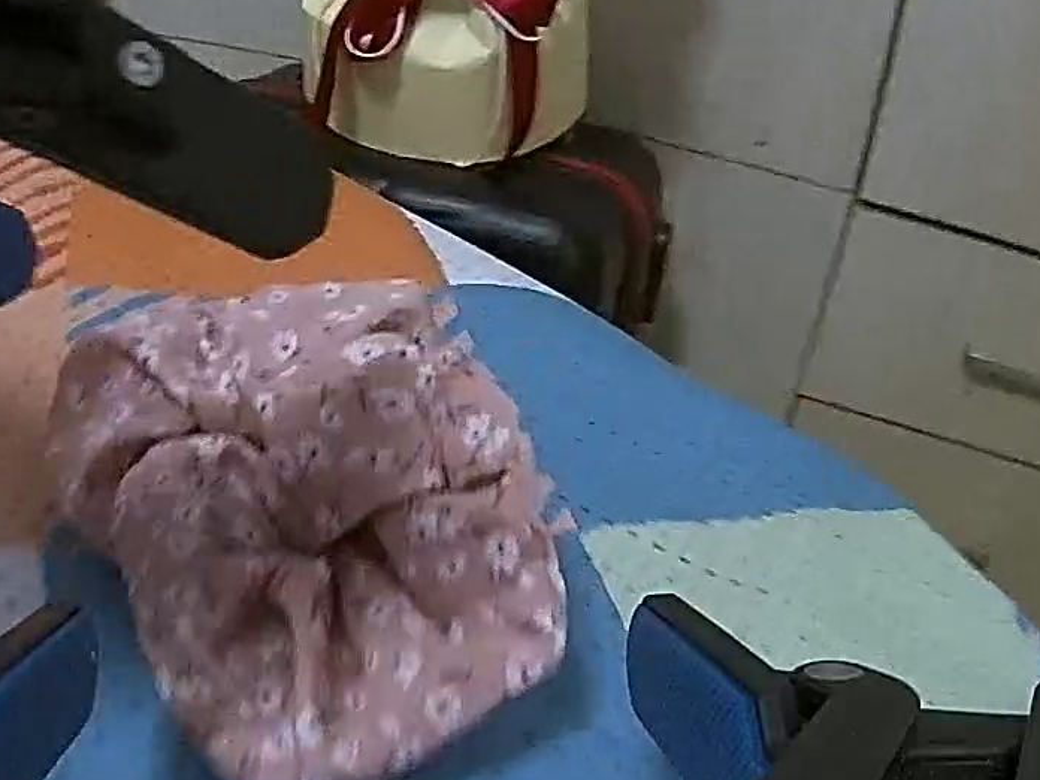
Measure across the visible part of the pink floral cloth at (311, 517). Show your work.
Actual size ~ 7.7 cm
Opposite edges: (135, 610), (514, 411)
Apparent size = sqrt((514 - 135)**2 + (610 - 411)**2) = 428 px
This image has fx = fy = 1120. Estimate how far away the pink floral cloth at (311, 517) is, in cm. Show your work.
Distance from the camera = focal length * actual size / apparent size = 1120 * 7.7 / 428 = 20.1 cm
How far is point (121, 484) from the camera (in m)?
0.21
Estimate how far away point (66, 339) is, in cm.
30.1
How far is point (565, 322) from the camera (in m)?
0.34
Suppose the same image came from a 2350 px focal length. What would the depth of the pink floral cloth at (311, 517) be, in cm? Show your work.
Distance from the camera = focal length * actual size / apparent size = 2350 * 7.7 / 428 = 42.3 cm
